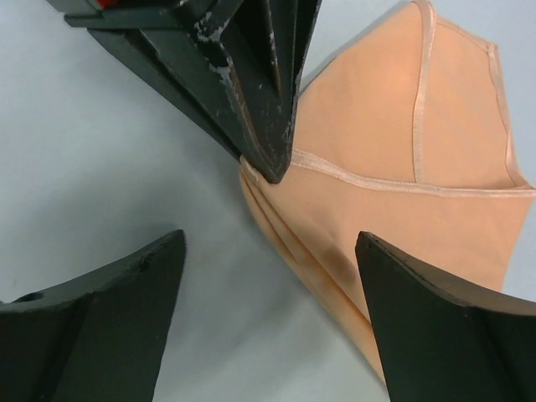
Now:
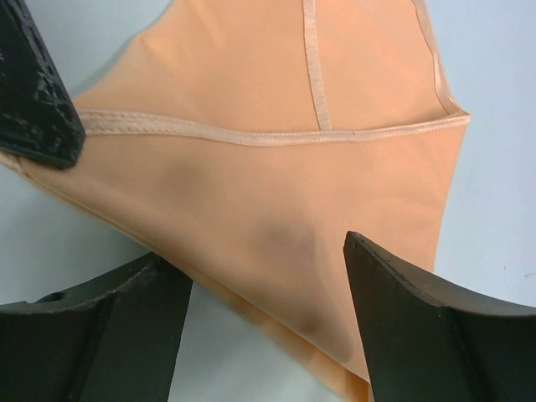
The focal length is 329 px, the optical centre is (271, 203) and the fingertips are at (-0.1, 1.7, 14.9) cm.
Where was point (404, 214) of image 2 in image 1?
[473, 266]
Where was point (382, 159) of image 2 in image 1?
[459, 214]
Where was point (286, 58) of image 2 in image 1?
[399, 120]
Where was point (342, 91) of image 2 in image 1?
[434, 153]
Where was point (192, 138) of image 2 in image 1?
[331, 177]
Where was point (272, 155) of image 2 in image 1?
[378, 197]
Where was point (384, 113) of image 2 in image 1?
[464, 176]
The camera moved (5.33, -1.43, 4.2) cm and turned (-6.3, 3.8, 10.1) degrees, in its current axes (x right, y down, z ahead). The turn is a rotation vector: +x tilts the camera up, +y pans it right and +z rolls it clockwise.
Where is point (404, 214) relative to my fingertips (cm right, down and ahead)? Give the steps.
Match in image 1: (473, 266)
Lens distortion: small
With the camera's turn undone = (473, 266) rotated by (6.3, -3.8, -10.1) degrees = (447, 195)
Parallax in x = 447 - 404 = 43 px
Pixels from centre = 447 - 271 = 176 px
Depth = (focal length × move right - pixels from centre × move ahead) / parallax = (329 × 5.33 - 176 × 4.2) / 43 = (1753.57 - 739.2) / 43 = 1014.37 / 43 = 23.6 cm
Right of the camera = (x - centre x) × depth / focal length = (404 - 271) × 23.6 / 329 = 9.5 cm
Down from the camera = (y - centre y) × depth / focal length = (214 - 203) × 23.6 / 329 = 0.8 cm
From the fingertips = (right, down, depth) - fingertips = (9.5, 0.8, 23.6) - (-0.1, 1.7, 14.9) = (9.6, -0.9, 8.7) cm
Between the fingers? no
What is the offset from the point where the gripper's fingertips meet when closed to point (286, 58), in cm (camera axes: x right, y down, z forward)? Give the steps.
Match in image 1: (399, 120)
Lens distortion: small
With the camera's turn undone = (399, 120) rotated by (6.3, -3.8, -10.1) degrees = (359, 63)
Parallax in x = 359 - 286 = 73 px
Pixels from centre = 359 - 271 = 88 px
Depth = (focal length × move right - pixels from centre × move ahead) / parallax = (329 × 5.33 - 88 × 4.2) / 73 = (1753.57 - 369.6) / 73 = 1383.97 / 73 = 19.0 cm
Right of the camera = (x - centre x) × depth / focal length = (286 - 271) × 19.0 / 329 = 0.9 cm
Down from the camera = (y - centre y) × depth / focal length = (58 - 203) × 19.0 / 329 = -8.4 cm
From the fingertips = (right, down, depth) - fingertips = (0.9, -8.4, 19.0) - (-0.1, 1.7, 14.9) = (1.0, -10.1, 4.1) cm
Between the fingers? no
